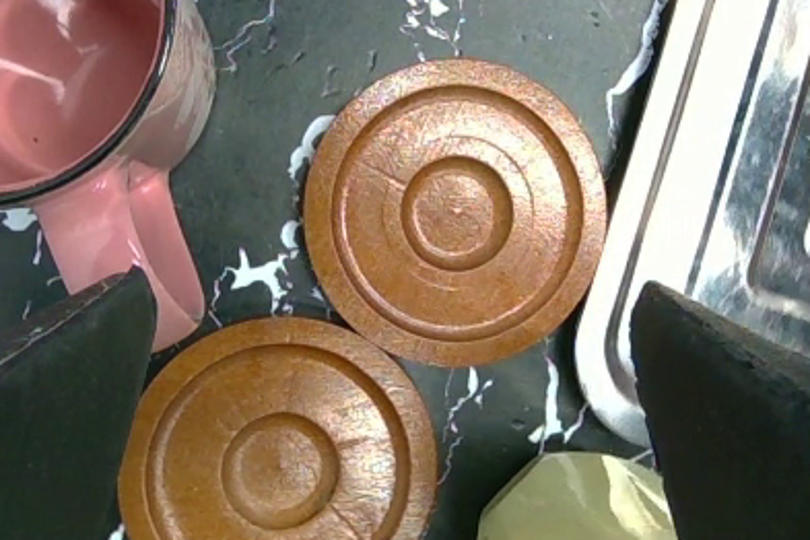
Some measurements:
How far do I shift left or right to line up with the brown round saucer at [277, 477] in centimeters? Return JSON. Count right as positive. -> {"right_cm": -4.0}
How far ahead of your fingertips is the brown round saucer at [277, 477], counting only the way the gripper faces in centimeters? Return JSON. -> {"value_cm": 2.4}
